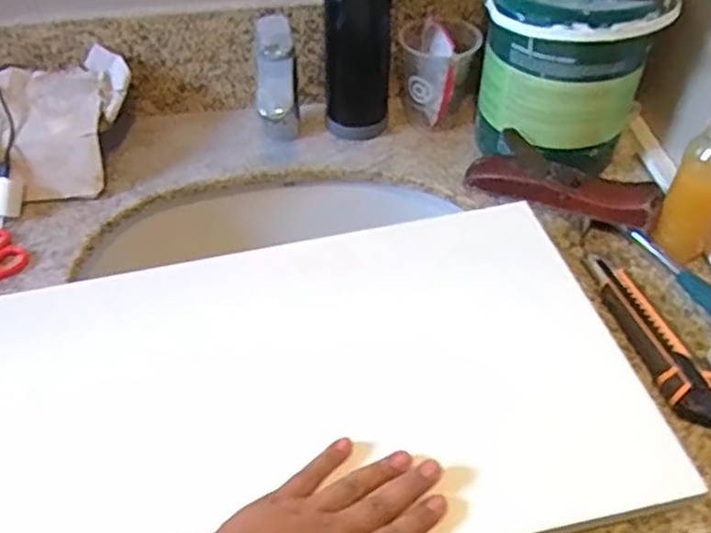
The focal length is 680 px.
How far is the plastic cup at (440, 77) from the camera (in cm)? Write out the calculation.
Edges: (436, 16), (436, 127)
Actual size ≈ 14.0 cm
Size in the image = 127 − 16 = 111 px
Distance from the camera = focal length × actual size / size in the image = 680 × 14.0 / 111 = 85.8 cm
